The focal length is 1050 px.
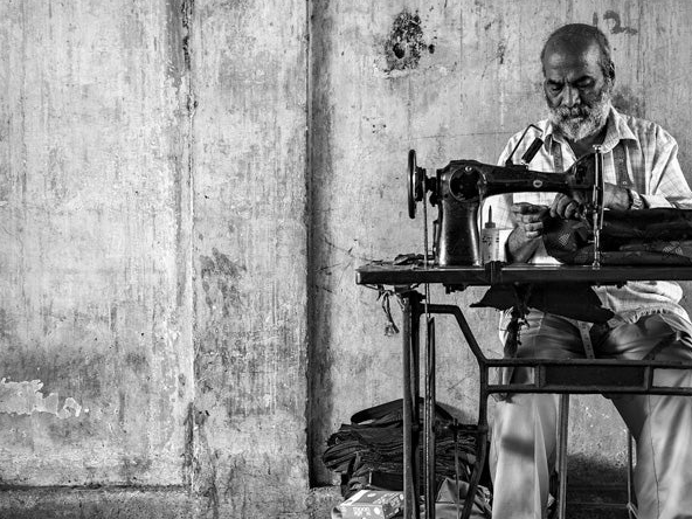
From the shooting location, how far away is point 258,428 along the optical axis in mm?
4083

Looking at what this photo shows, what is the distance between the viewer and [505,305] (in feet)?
9.85

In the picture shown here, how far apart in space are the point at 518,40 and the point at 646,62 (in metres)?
0.50

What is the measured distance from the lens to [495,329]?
4.12m

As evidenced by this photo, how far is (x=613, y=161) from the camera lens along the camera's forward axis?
355cm

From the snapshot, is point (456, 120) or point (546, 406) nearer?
point (546, 406)

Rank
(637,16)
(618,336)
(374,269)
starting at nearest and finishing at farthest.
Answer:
(374,269) → (618,336) → (637,16)

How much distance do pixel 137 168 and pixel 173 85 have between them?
0.35m

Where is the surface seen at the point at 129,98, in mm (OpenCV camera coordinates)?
(-845, -626, 4192)

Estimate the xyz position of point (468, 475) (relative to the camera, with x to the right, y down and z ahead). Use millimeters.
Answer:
(446, 788, 3776)

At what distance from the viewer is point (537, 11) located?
404 cm

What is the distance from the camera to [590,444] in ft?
13.3

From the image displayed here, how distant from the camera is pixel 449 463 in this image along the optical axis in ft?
12.4

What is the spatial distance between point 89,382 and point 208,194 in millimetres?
900

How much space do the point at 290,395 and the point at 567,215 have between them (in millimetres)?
1591

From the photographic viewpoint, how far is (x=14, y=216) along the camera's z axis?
13.9ft

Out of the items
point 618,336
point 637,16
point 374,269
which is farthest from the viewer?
point 637,16

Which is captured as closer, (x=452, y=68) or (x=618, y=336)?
(x=618, y=336)

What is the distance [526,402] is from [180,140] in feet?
6.03

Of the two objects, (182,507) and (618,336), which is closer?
(618,336)

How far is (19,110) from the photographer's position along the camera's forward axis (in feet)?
13.8

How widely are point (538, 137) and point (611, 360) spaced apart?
1.10 meters

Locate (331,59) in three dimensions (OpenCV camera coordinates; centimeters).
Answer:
(-5, -78, 414)
